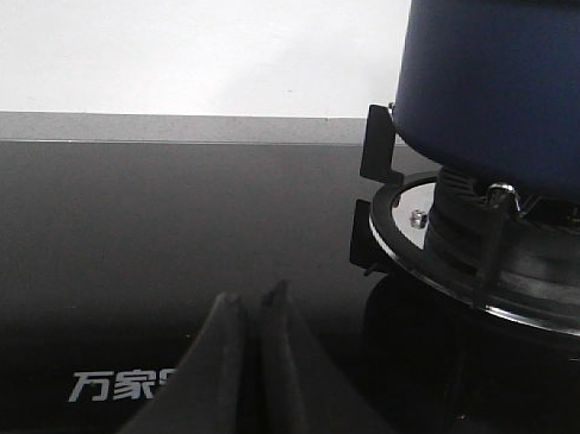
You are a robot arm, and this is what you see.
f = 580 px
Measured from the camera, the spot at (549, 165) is twenty-five centimetres away.
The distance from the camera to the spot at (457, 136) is twenty-seven centimetres.
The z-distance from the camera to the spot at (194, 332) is twenty-five centimetres.
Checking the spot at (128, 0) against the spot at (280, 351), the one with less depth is the spot at (280, 351).
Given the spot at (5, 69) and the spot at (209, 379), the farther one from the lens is the spot at (5, 69).
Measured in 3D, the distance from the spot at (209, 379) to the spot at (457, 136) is twenty-two centimetres.
